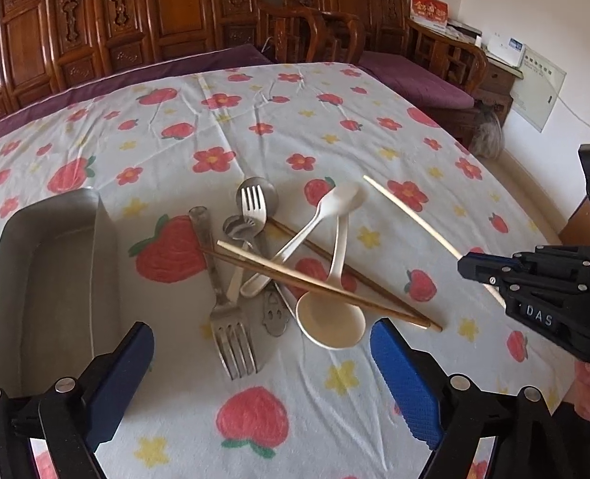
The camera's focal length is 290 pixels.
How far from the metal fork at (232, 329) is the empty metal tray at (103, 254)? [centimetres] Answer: 12.3
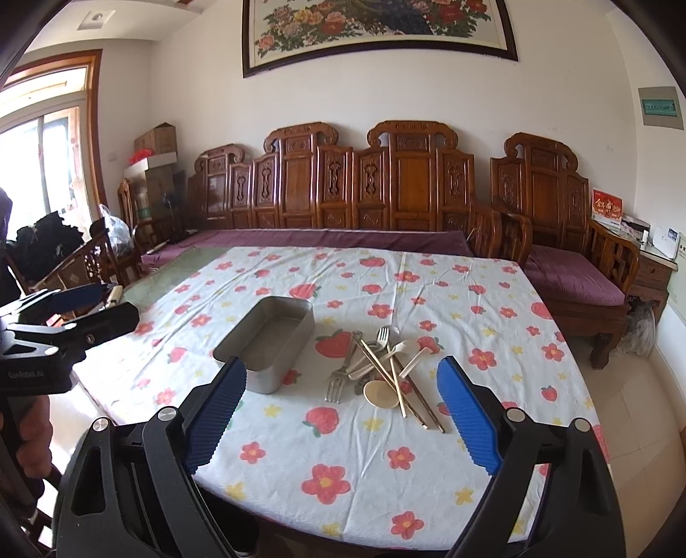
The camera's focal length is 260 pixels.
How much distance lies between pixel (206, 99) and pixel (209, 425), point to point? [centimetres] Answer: 235.7
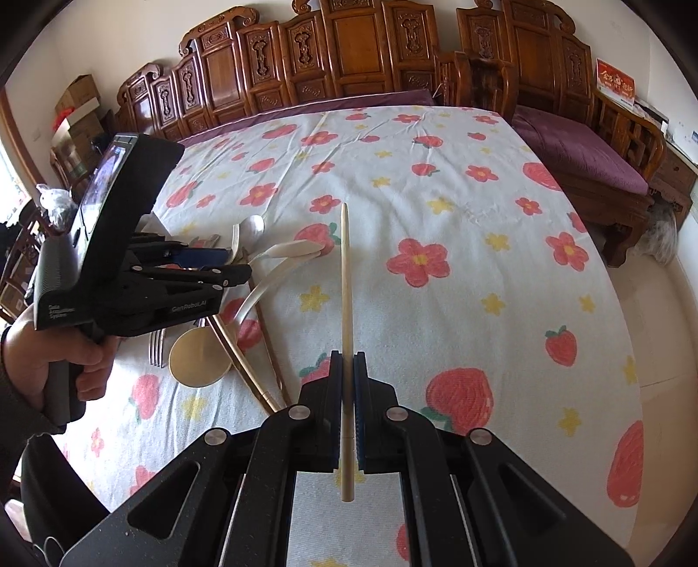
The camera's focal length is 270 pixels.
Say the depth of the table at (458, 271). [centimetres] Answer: 22.0
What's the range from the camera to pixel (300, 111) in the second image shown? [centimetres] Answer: 141.0
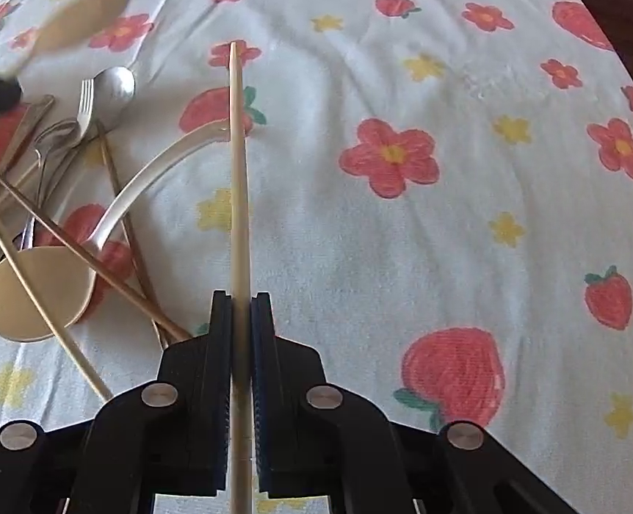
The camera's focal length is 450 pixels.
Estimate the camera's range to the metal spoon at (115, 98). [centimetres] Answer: 24.9
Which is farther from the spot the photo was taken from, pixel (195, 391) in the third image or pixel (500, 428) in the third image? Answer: pixel (195, 391) in the third image
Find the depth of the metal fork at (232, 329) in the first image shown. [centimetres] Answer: 20.0
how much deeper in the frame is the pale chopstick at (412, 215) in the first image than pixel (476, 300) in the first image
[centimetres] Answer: 5.9
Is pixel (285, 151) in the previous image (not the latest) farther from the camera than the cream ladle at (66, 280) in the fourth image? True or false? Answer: True
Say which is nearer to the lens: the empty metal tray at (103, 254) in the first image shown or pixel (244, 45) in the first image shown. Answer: empty metal tray at (103, 254) in the first image shown
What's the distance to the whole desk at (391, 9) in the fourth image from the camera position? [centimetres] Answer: 32.0
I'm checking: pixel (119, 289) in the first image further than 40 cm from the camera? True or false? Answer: False
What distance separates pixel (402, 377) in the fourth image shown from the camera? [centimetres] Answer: 19.0
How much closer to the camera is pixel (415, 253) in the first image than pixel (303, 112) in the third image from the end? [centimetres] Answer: 112.8
